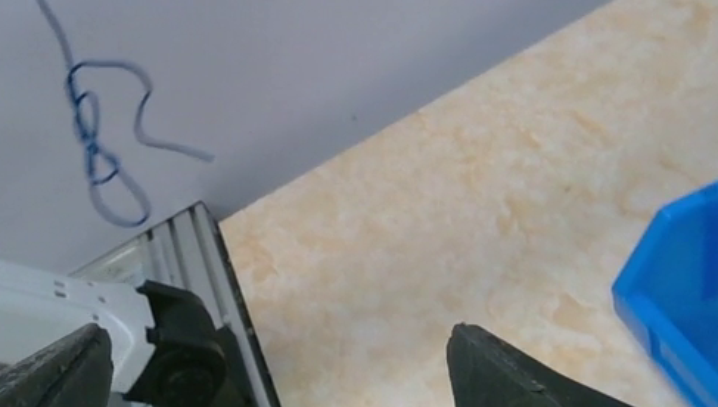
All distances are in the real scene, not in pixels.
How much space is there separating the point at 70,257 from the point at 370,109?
1.337 ft

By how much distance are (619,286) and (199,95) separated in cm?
46.4

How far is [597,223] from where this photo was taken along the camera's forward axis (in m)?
0.559

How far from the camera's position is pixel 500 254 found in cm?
57.1

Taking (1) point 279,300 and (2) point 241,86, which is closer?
(1) point 279,300

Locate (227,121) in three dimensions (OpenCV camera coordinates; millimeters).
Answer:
(-151, -92, 723)

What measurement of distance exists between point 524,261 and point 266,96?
34.3cm

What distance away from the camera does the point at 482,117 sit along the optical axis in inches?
27.64

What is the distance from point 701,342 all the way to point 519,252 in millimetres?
156

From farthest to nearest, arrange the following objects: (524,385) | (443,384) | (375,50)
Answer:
(375,50), (443,384), (524,385)

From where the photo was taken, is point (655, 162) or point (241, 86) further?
point (241, 86)

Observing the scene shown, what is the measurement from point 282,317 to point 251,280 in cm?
6.8

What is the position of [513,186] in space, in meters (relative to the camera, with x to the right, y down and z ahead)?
(0.144, -0.015, 0.620)

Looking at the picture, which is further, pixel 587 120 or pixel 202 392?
pixel 587 120

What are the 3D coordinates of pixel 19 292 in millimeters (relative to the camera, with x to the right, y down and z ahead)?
(-210, 55, 374)

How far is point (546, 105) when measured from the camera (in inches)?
26.79

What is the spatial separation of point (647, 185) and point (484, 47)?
0.300m

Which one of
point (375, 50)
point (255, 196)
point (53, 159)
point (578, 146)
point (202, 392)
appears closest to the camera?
point (202, 392)

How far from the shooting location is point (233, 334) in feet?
1.990

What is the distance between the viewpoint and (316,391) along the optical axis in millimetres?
534

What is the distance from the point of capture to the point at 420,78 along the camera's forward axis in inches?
30.99

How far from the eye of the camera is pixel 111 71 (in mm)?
641

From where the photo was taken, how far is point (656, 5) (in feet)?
2.390
